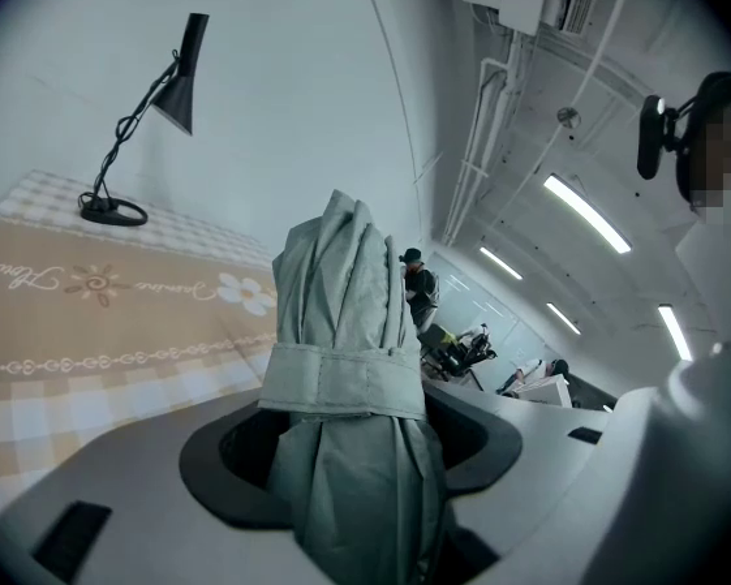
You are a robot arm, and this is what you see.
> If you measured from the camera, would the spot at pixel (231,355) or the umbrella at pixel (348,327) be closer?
umbrella at pixel (348,327)
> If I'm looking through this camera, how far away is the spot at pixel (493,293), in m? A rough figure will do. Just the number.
4.58
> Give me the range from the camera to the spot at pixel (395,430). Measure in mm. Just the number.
74
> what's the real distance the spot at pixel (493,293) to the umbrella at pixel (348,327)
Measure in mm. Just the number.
5562
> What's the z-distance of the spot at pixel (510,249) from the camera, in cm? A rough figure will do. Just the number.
415
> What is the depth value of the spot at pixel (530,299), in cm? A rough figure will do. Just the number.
429
